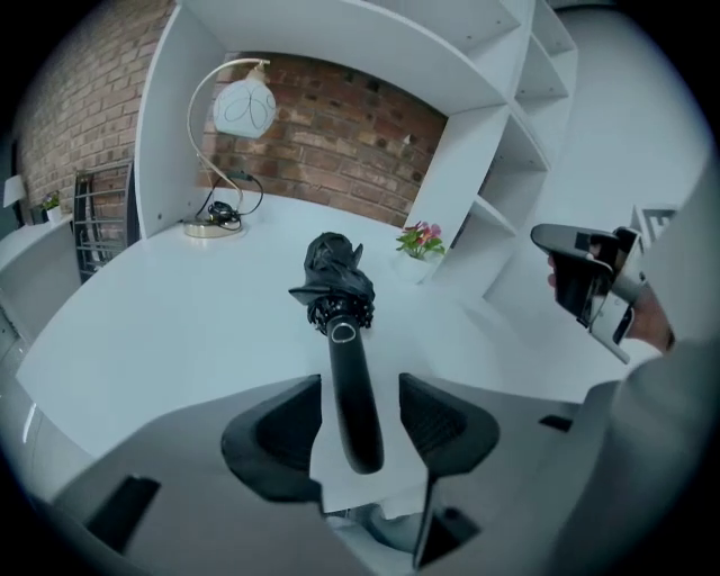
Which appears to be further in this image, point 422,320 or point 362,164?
point 362,164

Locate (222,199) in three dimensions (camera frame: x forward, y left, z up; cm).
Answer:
(36.8, 39.2, 25.6)

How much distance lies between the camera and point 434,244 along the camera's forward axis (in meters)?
0.38

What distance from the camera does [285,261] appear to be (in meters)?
0.30

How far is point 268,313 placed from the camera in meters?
0.20

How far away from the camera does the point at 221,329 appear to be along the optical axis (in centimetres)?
15.4

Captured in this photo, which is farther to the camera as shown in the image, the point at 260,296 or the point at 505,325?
the point at 505,325

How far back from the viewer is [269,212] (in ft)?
1.47

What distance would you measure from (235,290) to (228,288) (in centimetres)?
1.2

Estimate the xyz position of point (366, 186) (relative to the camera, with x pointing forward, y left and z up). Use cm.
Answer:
(55.3, -2.0, 37.3)

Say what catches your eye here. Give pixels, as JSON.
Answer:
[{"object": "brick wall", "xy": [336, 131]}]

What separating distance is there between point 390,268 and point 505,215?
18.71 inches

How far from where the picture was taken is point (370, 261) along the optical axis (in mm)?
409

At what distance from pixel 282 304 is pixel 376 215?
54.5 cm

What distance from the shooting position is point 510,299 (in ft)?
1.87

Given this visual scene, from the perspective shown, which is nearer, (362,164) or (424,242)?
(424,242)

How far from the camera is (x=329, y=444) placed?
0.357 ft

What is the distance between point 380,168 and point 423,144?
0.626 ft
